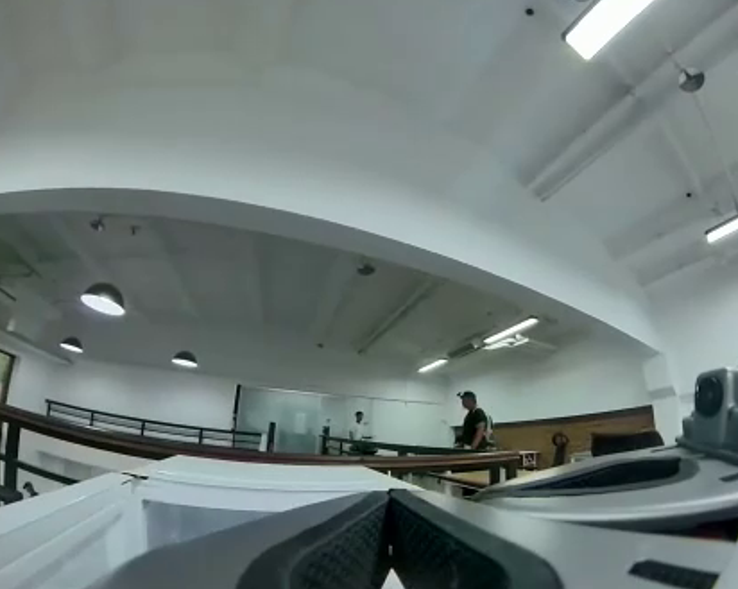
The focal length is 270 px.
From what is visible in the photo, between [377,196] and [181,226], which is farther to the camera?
[181,226]

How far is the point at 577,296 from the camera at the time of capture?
83.91 inches

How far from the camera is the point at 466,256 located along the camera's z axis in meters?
1.739

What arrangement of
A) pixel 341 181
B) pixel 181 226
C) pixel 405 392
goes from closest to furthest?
pixel 341 181 < pixel 181 226 < pixel 405 392

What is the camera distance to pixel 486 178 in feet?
7.717

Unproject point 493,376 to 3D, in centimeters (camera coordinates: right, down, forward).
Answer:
(272.4, 172.2, 534.6)

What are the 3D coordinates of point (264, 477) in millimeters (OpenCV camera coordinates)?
(-180, 295, 367)

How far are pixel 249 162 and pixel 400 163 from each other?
1.041 meters

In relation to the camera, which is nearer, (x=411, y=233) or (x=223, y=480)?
(x=223, y=480)

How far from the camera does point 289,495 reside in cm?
29.3

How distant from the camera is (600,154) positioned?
6.352ft

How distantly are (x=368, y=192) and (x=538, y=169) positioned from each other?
6.632 feet

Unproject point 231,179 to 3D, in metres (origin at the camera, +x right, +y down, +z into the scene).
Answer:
(-0.746, -0.654, 1.417)

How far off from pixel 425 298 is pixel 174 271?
4033 millimetres

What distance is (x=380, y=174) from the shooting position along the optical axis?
1.846m

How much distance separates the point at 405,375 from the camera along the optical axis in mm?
5573

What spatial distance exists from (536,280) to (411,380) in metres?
4.108

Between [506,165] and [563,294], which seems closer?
[563,294]

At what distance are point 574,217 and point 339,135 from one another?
2.792 m

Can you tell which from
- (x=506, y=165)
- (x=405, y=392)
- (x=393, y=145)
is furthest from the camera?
(x=405, y=392)

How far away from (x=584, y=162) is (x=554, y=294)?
135.0 cm

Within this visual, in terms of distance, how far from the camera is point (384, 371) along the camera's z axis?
557.4cm

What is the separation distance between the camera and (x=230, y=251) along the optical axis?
363.7 cm
